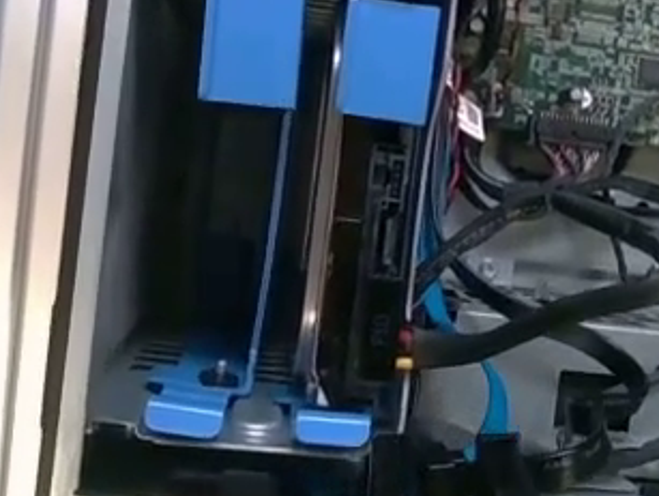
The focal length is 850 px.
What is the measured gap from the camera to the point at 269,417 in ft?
0.653

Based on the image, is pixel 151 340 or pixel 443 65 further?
pixel 151 340

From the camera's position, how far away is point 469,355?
0.650ft

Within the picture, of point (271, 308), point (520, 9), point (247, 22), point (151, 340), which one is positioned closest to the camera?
point (247, 22)

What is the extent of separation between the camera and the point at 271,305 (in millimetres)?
227

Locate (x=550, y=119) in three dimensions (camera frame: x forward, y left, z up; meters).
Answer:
(0.321, -0.085, 0.050)

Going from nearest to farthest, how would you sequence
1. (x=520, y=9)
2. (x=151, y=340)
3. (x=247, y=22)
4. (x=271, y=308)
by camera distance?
1. (x=247, y=22)
2. (x=271, y=308)
3. (x=151, y=340)
4. (x=520, y=9)

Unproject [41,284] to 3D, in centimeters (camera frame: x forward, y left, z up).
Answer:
(33.2, 11.0, -1.4)

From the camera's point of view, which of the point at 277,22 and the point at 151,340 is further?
the point at 151,340

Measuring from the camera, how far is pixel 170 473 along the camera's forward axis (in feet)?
0.600

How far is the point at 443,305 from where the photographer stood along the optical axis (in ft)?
0.792

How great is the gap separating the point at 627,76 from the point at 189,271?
186 mm

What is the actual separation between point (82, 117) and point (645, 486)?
187mm

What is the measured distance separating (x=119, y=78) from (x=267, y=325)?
0.084 m

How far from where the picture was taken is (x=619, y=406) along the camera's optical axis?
0.248 meters

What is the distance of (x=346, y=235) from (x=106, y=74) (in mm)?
62

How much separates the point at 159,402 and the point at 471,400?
0.098 m

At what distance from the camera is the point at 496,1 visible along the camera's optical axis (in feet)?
0.824

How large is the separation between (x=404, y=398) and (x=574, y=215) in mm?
157

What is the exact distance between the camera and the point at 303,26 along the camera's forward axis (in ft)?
0.607

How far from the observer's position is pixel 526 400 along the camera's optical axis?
0.252 m

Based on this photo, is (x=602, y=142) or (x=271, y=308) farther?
(x=602, y=142)

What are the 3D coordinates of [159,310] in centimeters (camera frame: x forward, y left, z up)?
(31.3, 6.1, -2.2)
